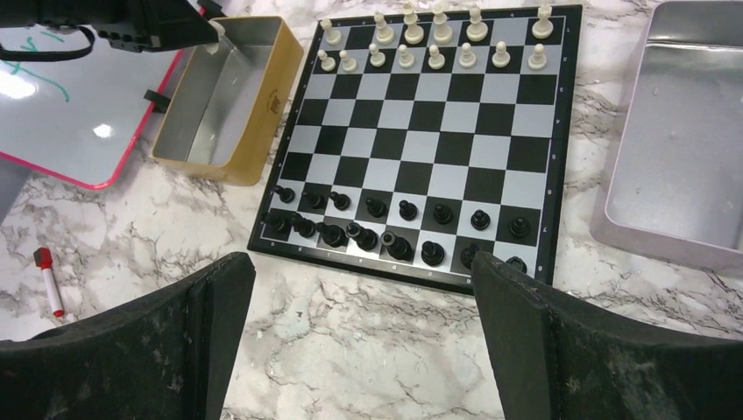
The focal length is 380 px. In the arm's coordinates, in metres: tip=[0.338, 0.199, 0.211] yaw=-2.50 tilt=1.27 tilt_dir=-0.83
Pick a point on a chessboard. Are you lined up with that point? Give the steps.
Chessboard: at (416, 178)
Spot straight below the gripper: (438, 315)
Offset right in the image ≈ -0.009 m
Offset up in the image ≈ 0.120 m
Image right, in the arm's axes = (cos(yaw), sin(yaw)) = (cos(-2.50), sin(-2.50)) = (-0.801, -0.598)
Image up, in the arm's axes = (-sin(yaw), cos(yaw)) = (0.598, -0.801)
Move = offset right × image right + offset up × image up = -0.009 × (-0.801, -0.598) + 0.120 × (0.598, -0.801) = (0.079, -0.091) m
New position = tip + move = (0.338, 0.199) + (0.079, -0.091) = (0.417, 0.108) m
Distance to move = √(0.079² + (-0.091)²) = 0.121 m
Lined up (within 0.02 m)? 0.121 ≥ 0.02, so no
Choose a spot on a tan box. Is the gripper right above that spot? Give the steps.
Tan box: at (225, 109)
Spot straight below the gripper: (438, 315)
Offset right in the image ≈ -0.247 m
Offset up in the image ≈ 0.259 m
Image right, in the arm's axes = (cos(yaw), sin(yaw)) = (cos(-2.50), sin(-2.50)) = (-0.801, -0.598)
Image up, in the arm's axes = (-sin(yaw), cos(yaw)) = (0.598, -0.801)
Move = offset right × image right + offset up × image up = -0.247 × (-0.801, -0.598) + 0.259 × (0.598, -0.801) = (0.353, -0.060) m
New position = tip + move = (0.338, 0.199) + (0.353, -0.060) = (0.691, 0.139) m
Distance to move = √(0.353² + (-0.060)²) = 0.358 m
Lined up (within 0.02 m)? 0.358 ≥ 0.02, so no
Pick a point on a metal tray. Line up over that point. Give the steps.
Metal tray: at (669, 203)
Spot straight below the gripper: (438, 315)
Offset right in the image ≈ 0.187 m
Offset up in the image ≈ 0.077 m
Image right, in the arm's axes = (cos(yaw), sin(yaw)) = (cos(-2.50), sin(-2.50)) = (-0.801, -0.598)
Image up, in the arm's axes = (-sin(yaw), cos(yaw)) = (0.598, -0.801)
Move = offset right × image right + offset up × image up = 0.187 × (-0.801, -0.598) + 0.077 × (0.598, -0.801) = (-0.104, -0.174) m
New position = tip + move = (0.338, 0.199) + (-0.104, -0.174) = (0.234, 0.025) m
Distance to move = √((-0.104)² + (-0.174)²) = 0.203 m
Lined up already (within 0.02 m)? 0.203 ≥ 0.02, so no
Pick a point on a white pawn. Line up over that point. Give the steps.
White pawn: at (537, 60)
Spot straight below the gripper: (438, 315)
Offset right in the image ≈ 0.110 m
Offset up in the image ≈ 0.215 m
Image right, in the arm's axes = (cos(yaw), sin(yaw)) = (cos(-2.50), sin(-2.50)) = (-0.801, -0.598)
Image up, in the arm's axes = (-sin(yaw), cos(yaw)) = (0.598, -0.801)
Move = offset right × image right + offset up × image up = 0.110 × (-0.801, -0.598) + 0.215 × (0.598, -0.801) = (0.040, -0.238) m
New position = tip + move = (0.338, 0.199) + (0.040, -0.238) = (0.378, -0.039) m
Distance to move = √(0.040² + (-0.238)²) = 0.241 m
Lined up already (within 0.02 m)? 0.241 ≥ 0.02, so no
